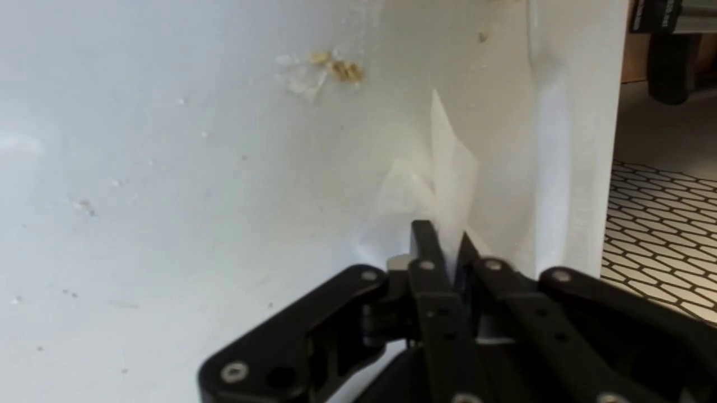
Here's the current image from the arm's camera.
What is the distance between the camera and the washer lid at 140,251 in cm? 11.8
I'd like to know the distance between pixel 24,278 and the white tissue at 455,167. (Unit: cm) 14.0
between the white tissue at 455,167 and pixel 42,380 which is further from camera white tissue at 455,167
Work out how far pixel 126,342 is from the camera's viewpoint. (Unit: cm) 12.4
Distance to pixel 344,45 exceeds distance to pixel 395,367 by how much in cm? 4.7
Pixel 24,278 — depth in cm? 10.3
please estimate depth for pixel 153,172
(Unit: cm) 11.3
Tell me the distance from the camera to pixel 271,85. (Unit: cm) 12.5
